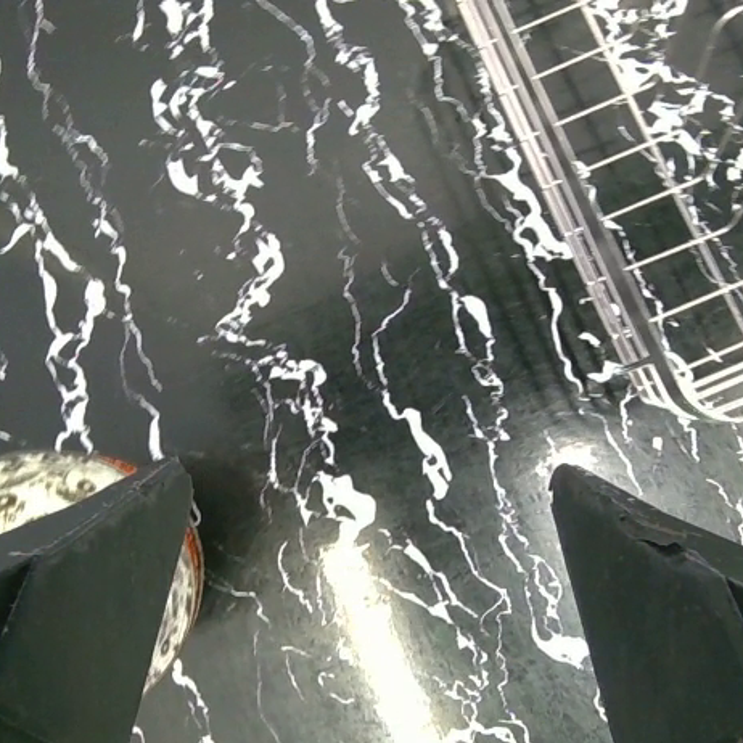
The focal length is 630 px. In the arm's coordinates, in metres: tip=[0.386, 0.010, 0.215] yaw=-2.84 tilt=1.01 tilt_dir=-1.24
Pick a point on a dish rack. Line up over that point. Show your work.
Dish rack: pixel (705, 140)
Going straight down, the gripper lands at: (396, 480)
Error right in the picture ≈ 0.181 m
Error up in the picture ≈ 0.197 m
Picture right, in the arm's axes = (cos(yaw), sin(yaw)) = (cos(-2.84), sin(-2.84)) = (-0.955, -0.297)
Picture up, in the arm's axes = (-sin(yaw), cos(yaw)) = (0.297, -0.955)
Move = error right × picture right + error up × picture up = 0.181 × (-0.955, -0.297) + 0.197 × (0.297, -0.955) = (-0.114, -0.242) m
New position = tip + move = (0.386, 0.010) + (-0.114, -0.242) = (0.272, -0.232) m
Distance to move = √((-0.114)² + (-0.242)²) = 0.268 m
Lined up already (within 0.02 m)? 0.268 ≥ 0.02, so no
